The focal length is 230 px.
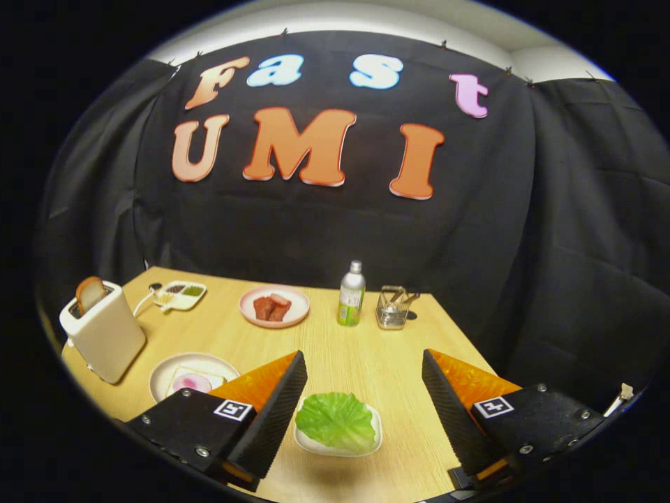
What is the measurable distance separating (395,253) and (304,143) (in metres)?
0.542

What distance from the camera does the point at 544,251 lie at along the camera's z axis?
0.570 metres

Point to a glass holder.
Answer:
[393, 307]

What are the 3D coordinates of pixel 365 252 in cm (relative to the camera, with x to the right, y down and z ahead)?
(10.6, 0.4, 79.7)

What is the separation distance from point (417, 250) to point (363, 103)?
25.01 inches

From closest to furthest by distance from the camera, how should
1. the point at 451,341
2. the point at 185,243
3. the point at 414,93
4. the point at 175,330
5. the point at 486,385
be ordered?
the point at 486,385 < the point at 175,330 < the point at 451,341 < the point at 414,93 < the point at 185,243

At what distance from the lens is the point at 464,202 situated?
0.699 m

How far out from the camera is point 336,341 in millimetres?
512

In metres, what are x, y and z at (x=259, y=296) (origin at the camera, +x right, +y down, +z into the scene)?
(-0.241, 0.158, 0.681)

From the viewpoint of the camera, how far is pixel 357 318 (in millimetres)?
579

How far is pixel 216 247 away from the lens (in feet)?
2.828

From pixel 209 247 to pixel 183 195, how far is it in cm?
29.2

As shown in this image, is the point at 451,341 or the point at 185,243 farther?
the point at 185,243

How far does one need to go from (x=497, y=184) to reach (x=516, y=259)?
349mm

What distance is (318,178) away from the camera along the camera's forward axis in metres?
0.723

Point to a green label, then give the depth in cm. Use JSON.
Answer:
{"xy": [352, 296], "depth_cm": 54.4}

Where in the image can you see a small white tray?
[377, 429]

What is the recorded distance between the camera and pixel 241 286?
0.764m

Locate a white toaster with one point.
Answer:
(104, 332)

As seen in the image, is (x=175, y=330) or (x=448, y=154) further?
(x=448, y=154)

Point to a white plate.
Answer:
[165, 370]

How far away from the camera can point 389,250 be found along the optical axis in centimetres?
78.6
